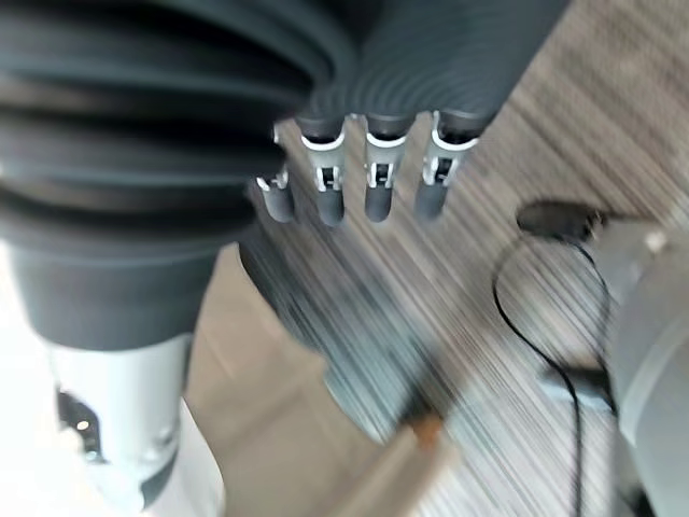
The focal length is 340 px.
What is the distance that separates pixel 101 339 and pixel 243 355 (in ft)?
1.58

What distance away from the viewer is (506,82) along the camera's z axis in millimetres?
88

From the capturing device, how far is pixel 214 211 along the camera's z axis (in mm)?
66

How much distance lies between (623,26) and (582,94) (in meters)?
0.11

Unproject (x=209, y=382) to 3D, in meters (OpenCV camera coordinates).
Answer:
(-0.167, 0.152, 0.478)

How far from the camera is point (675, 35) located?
0.49 metres

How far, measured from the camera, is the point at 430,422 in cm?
74.7

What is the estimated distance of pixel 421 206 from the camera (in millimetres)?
165

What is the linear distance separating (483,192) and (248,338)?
50.5cm

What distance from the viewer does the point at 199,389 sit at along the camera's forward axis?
18.39 inches

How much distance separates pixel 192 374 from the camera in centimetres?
47.2

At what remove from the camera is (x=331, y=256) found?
2.727ft

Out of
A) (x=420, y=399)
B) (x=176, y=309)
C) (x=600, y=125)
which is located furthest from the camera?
(x=420, y=399)

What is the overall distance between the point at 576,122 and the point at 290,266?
652mm

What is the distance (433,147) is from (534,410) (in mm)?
730

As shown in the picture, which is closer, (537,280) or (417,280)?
(537,280)

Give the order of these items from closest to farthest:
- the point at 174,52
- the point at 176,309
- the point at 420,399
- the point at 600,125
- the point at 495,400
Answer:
the point at 174,52
the point at 176,309
the point at 600,125
the point at 495,400
the point at 420,399

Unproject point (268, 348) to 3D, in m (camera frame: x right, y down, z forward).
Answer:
(-0.098, 0.122, 0.559)

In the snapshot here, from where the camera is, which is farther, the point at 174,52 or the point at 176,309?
the point at 176,309

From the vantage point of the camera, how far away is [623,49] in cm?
52.2

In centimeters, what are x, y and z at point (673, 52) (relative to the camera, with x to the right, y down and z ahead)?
(51.9, -33.3, 49.5)

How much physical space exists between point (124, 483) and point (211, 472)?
0.40 m
